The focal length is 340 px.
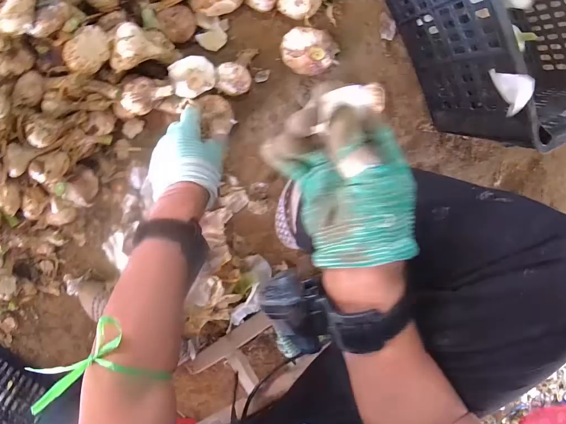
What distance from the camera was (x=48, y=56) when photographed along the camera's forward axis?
30.3cm

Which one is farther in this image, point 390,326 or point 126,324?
point 126,324

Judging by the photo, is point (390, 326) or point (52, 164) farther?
point (52, 164)

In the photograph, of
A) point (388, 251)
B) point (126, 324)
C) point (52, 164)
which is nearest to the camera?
point (388, 251)

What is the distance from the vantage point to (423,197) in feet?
0.96

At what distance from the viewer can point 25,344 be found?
53.9 cm

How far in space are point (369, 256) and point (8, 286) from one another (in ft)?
1.87

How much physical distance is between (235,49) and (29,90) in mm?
279

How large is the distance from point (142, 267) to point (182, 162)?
0.12 meters

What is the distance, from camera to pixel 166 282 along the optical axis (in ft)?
0.86

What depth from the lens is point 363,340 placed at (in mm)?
205

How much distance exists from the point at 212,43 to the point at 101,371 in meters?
0.41

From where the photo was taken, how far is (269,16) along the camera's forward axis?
1.390ft

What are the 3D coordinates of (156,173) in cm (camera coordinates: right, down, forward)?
(-13.1, -4.2, 33.8)

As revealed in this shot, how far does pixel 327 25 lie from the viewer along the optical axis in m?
0.43

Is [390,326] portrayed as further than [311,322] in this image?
No

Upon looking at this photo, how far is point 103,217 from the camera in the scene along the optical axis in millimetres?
478

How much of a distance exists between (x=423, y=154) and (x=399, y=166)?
350 mm

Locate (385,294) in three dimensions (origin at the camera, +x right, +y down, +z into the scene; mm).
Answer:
(64, 51, 201)

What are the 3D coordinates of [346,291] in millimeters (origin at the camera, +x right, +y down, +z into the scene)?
(41, 50, 212)

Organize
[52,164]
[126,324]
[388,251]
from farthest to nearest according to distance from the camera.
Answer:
[52,164] → [126,324] → [388,251]

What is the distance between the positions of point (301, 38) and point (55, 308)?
0.62 m

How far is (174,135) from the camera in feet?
1.08
